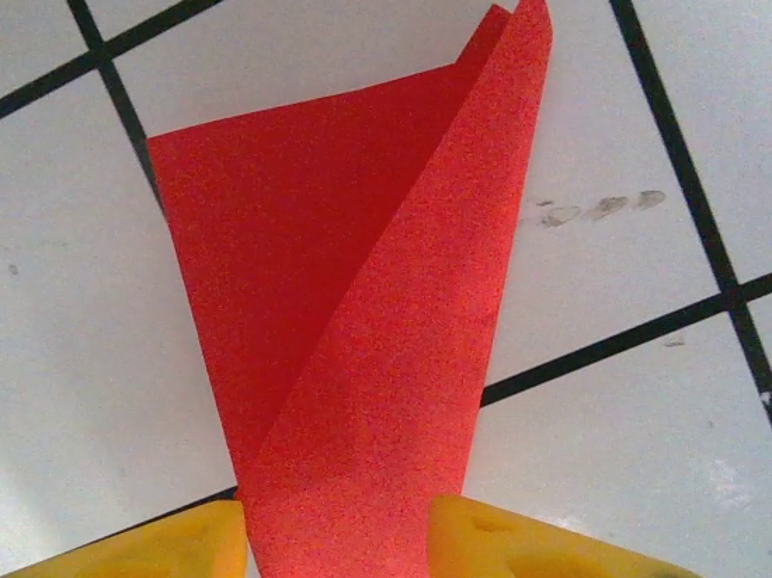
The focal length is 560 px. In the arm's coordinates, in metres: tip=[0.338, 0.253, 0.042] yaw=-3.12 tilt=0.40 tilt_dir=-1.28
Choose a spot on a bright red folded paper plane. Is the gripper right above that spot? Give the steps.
Bright red folded paper plane: at (351, 334)
Where the gripper would land: (347, 476)
Offset right in the image ≈ 0.002 m
Offset up in the image ≈ 0.030 m
Image right, in the arm's axes = (cos(yaw), sin(yaw)) = (cos(-3.12), sin(-3.12)) = (-1.000, -0.022)
Image up, in the arm's axes = (-sin(yaw), cos(yaw)) = (0.022, -1.000)
Move = offset right × image right + offset up × image up = 0.002 × (-1.000, -0.022) + 0.030 × (0.022, -1.000) = (-0.001, -0.030) m
New position = tip + move = (0.338, 0.253) + (-0.001, -0.030) = (0.337, 0.223) m
Length of the move = √((-0.001)² + (-0.030)²) = 0.030 m
Lined up (within 0.02 m)? 0.030 ≥ 0.02, so no
